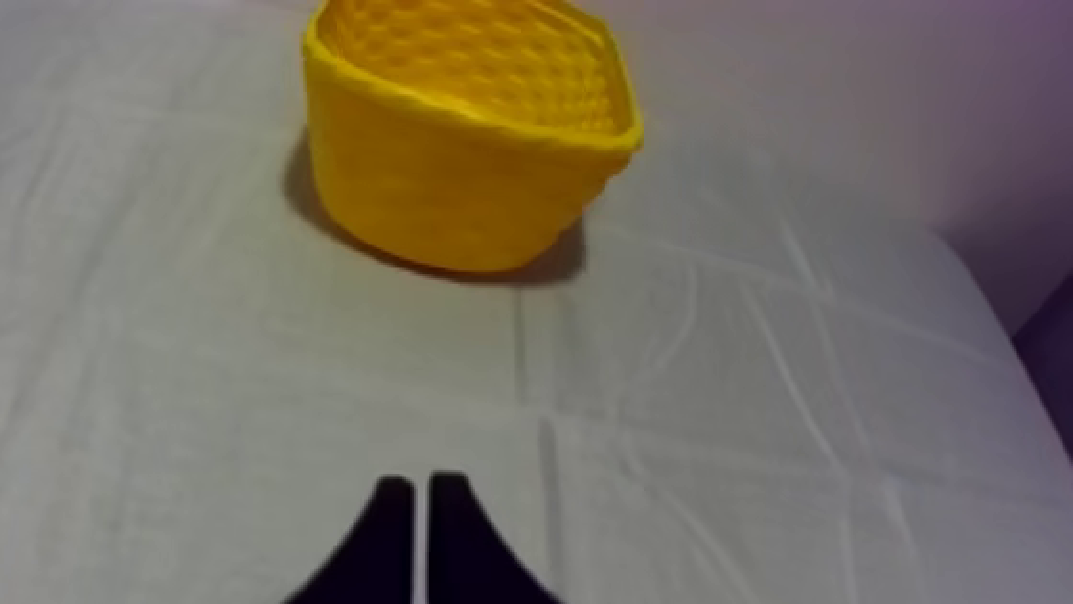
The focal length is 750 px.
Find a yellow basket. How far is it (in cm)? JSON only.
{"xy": [476, 129], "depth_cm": 31.7}
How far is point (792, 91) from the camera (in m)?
0.615
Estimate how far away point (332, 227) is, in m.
0.406
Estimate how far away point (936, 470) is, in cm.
42.8
